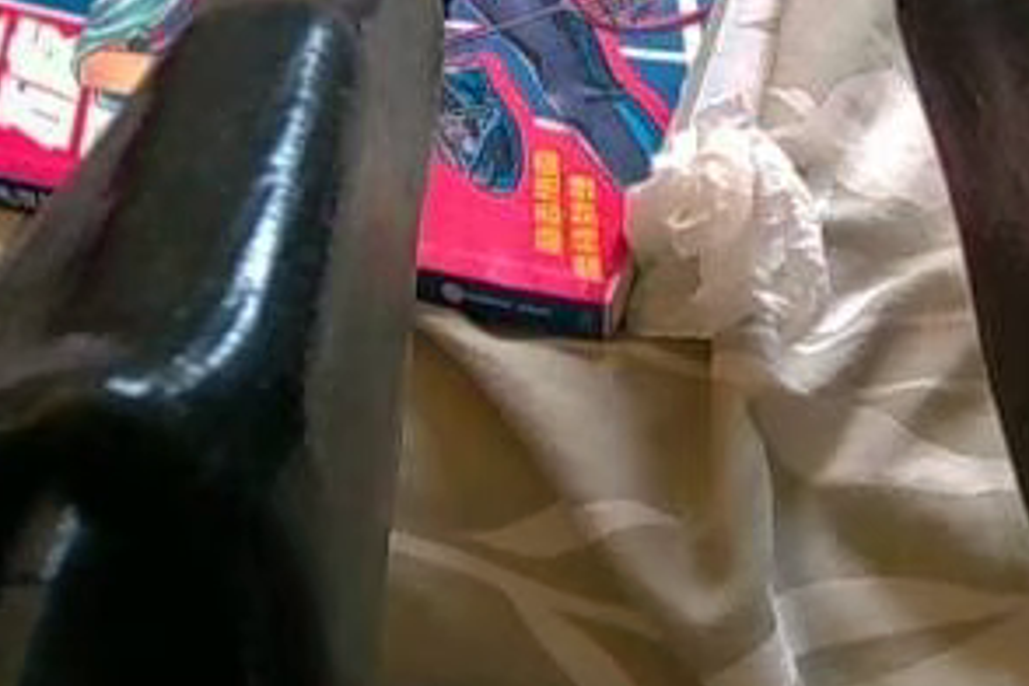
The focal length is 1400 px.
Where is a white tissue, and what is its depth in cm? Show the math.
Pixel: (726, 232)
Edge pixels: (628, 225), (817, 225)
Apparent span = 817 − 628 = 189 px
Real span ≈ 3.7 cm
Distance from the camera = focal length × real span / apparent span = 1400 × 3.7 / 189 = 27.4 cm
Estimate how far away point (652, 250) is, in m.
0.269
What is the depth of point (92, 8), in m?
0.313
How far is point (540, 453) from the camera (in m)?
0.258
